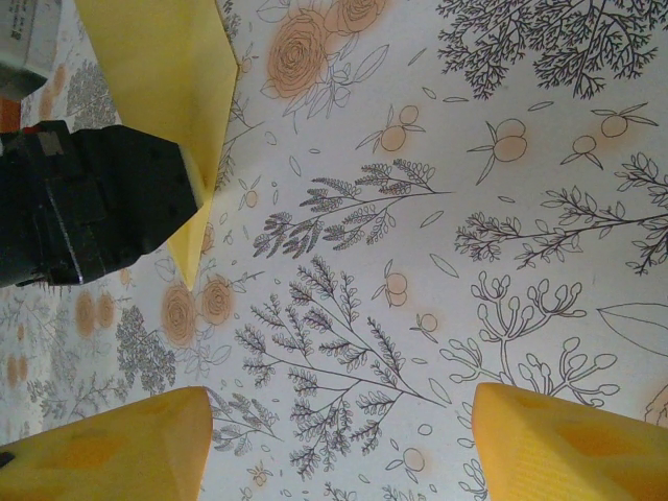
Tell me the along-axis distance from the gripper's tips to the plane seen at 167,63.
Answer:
8.3 in
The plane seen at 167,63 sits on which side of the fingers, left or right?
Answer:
left
